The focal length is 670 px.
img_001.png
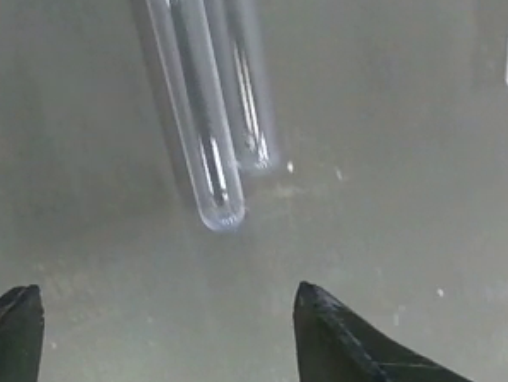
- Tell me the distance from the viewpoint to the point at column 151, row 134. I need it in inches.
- 6.8 in
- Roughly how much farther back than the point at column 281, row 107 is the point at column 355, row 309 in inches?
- 1.2 in
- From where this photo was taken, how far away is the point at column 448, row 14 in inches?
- 7.7 in
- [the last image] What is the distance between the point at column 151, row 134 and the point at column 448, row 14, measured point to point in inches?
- 3.5 in
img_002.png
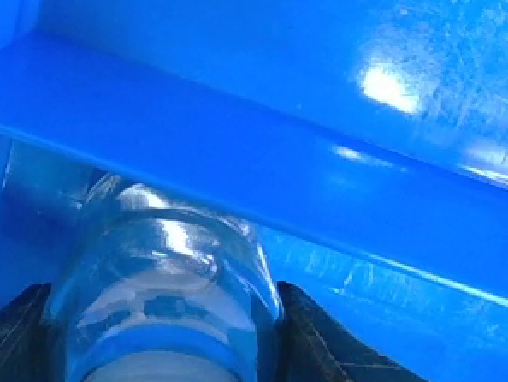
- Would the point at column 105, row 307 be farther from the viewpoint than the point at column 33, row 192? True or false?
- false
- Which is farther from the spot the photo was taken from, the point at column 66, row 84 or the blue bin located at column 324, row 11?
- the blue bin located at column 324, row 11
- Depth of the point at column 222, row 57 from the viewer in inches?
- 5.9 in
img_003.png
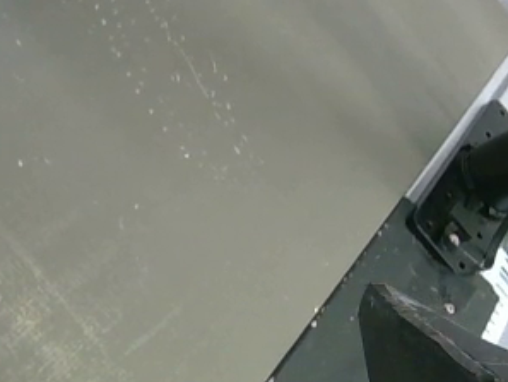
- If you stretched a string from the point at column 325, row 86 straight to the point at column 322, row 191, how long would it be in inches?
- 3.7 in
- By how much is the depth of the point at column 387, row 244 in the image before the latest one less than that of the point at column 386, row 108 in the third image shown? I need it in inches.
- 18.2 in
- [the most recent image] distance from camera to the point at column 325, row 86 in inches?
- 21.1 in
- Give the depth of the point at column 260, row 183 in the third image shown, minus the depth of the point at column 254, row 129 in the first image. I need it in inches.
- 10.9 in
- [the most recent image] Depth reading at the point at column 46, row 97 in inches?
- 15.2 in
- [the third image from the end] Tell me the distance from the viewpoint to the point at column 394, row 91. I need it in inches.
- 7.7 in
